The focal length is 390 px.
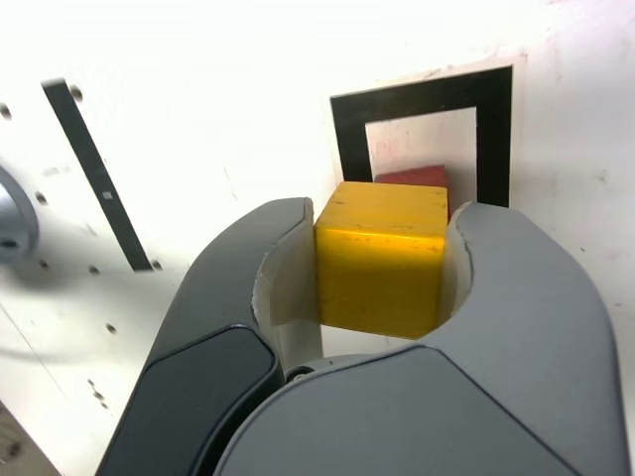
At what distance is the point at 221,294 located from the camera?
0.272 feet

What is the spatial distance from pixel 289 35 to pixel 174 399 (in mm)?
203

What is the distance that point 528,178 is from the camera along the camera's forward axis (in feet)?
0.734

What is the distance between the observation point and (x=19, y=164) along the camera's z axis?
29.2 centimetres

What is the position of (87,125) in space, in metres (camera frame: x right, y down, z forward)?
(-0.156, -0.078, 0.265)

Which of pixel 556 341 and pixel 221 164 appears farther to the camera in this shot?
pixel 221 164

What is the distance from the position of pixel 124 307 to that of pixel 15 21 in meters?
0.226

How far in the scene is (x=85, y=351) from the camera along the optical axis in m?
0.391

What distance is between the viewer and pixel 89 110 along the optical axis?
258mm

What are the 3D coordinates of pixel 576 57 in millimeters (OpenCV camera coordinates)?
(131, -90, 191)

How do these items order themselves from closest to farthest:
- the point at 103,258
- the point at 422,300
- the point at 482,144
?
the point at 422,300, the point at 482,144, the point at 103,258

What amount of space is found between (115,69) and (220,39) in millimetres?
75

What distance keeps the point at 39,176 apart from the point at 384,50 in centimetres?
26.9

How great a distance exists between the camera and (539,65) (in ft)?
0.643

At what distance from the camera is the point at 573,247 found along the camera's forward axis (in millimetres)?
238

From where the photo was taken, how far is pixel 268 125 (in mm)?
239

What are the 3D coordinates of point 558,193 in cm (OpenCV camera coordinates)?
(14.2, -2.6, 22.4)

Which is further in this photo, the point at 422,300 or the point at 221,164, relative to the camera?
the point at 221,164

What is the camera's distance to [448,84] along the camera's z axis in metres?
0.208

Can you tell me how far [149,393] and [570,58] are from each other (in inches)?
9.13

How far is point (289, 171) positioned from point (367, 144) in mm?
53

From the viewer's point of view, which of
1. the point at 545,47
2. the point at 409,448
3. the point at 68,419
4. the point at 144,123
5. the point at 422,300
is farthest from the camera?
the point at 68,419

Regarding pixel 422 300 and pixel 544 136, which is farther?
pixel 544 136
